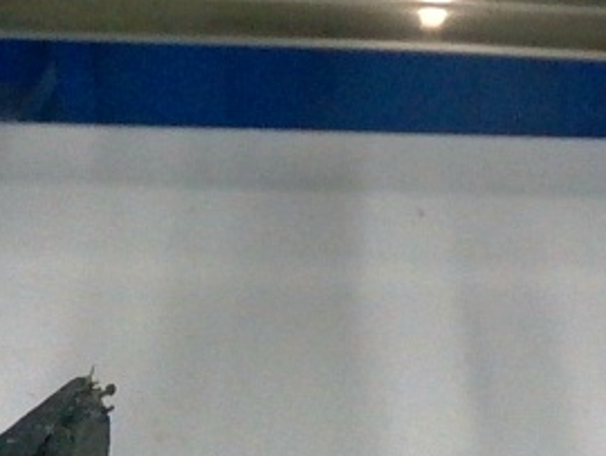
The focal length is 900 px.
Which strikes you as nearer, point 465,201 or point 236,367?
point 236,367

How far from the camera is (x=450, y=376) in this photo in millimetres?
322

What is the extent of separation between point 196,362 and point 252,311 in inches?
1.17

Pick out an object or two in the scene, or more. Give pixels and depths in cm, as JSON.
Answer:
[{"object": "white table", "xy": [382, 329], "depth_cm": 33.7}]

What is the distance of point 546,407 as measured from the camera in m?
0.312

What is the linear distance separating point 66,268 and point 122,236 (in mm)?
25

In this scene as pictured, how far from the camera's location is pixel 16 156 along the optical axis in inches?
15.92

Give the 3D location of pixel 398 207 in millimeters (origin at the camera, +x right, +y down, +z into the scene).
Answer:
(41, -9, 378)

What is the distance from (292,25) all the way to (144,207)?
10.9 centimetres

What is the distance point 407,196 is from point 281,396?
0.359 ft

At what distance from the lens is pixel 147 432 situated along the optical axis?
312 mm

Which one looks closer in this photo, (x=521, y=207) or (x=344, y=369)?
(x=344, y=369)

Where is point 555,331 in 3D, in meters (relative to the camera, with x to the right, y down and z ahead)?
(0.096, 0.039, 0.334)

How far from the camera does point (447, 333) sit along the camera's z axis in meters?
0.335

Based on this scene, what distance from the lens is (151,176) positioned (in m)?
0.394

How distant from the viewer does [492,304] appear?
343 millimetres

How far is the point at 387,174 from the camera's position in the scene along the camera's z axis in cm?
39.2
